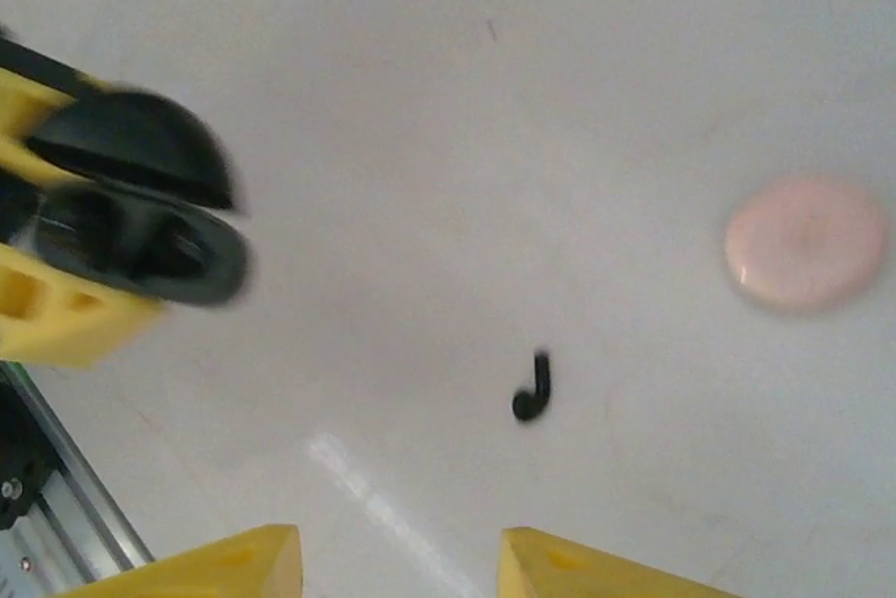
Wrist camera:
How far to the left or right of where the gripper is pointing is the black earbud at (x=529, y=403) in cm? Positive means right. +5.7
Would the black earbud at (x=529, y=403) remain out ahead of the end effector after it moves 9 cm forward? yep
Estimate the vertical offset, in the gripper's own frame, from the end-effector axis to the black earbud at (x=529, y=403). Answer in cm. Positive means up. -7.7
